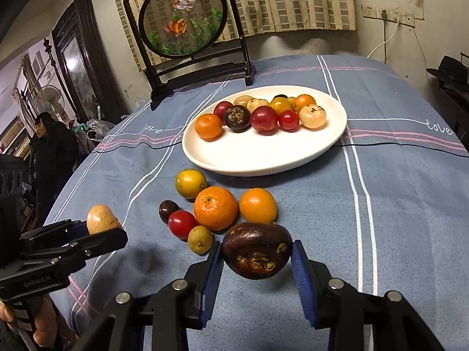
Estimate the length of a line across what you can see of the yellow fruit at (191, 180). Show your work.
True size ≈ 3.8 cm
Edge pixels: (179, 193), (201, 171)
Size in pixels = sqrt((201 - 179)^2 + (193 - 171)^2) = 31 px
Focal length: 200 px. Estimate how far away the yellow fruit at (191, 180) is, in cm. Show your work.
Depth = focal length * true size / size in pixels = 200 * 3.8 / 31 = 24.5 cm
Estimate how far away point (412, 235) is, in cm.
15.1
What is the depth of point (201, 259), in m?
0.19
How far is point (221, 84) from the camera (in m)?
0.56
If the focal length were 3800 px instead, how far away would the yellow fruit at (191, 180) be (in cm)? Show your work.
Depth = focal length * true size / size in pixels = 3800 * 3.8 / 31 = 465.8 cm
